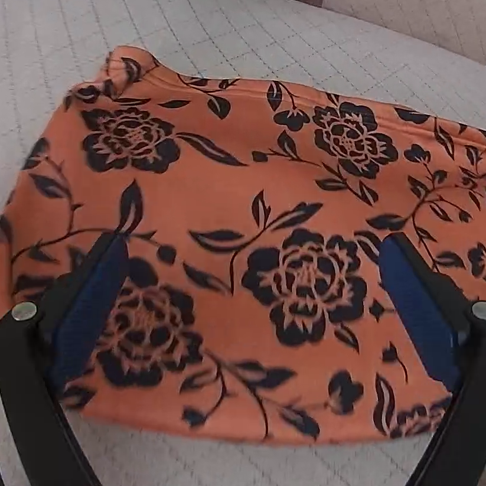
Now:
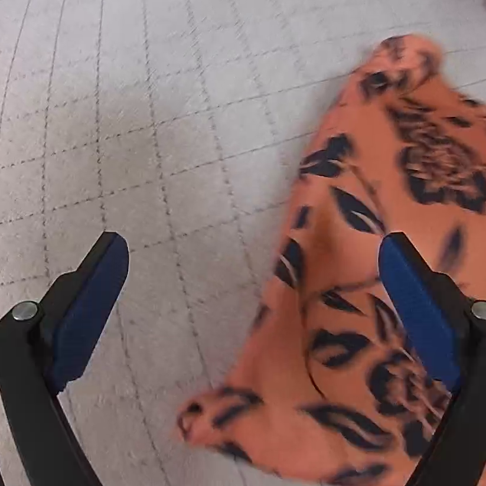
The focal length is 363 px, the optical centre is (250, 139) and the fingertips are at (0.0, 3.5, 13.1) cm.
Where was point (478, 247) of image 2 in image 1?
[157, 201]
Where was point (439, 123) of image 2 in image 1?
[148, 109]
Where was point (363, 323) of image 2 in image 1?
[58, 269]
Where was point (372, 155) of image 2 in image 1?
[61, 145]
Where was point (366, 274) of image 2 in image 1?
[59, 232]
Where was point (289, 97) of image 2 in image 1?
[38, 122]
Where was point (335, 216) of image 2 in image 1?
[34, 193]
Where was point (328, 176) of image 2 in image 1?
[29, 168]
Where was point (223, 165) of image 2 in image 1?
out of view
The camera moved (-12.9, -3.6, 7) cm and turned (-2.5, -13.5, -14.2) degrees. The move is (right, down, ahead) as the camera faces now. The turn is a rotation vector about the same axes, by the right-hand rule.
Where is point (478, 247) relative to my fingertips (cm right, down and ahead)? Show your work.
In image 1: (157, 201)
Lens distortion: too large to triangulate
Depth ≈ 15.2 cm
Right of the camera ≈ 11.6 cm
Down from the camera ≈ 5.5 cm
Offset = (right, down, depth) − fingertips = (11.6, 5.5, 15.2) − (0.0, 3.5, 13.1) = (11.6, 2.0, 2.1) cm
Is that point where the fingertips would close? no
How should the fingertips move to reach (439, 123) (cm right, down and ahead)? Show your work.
In image 1: (148, 109)
Lens distortion: too large to triangulate
Depth ≈ 20.7 cm
Right of the camera ≈ 11.9 cm
Down from the camera ≈ -1.0 cm
Offset = (right, down, depth) − fingertips = (11.9, -1.0, 20.7) − (0.0, 3.5, 13.1) = (11.9, -4.5, 7.6) cm
Is that point where the fingertips would close? no
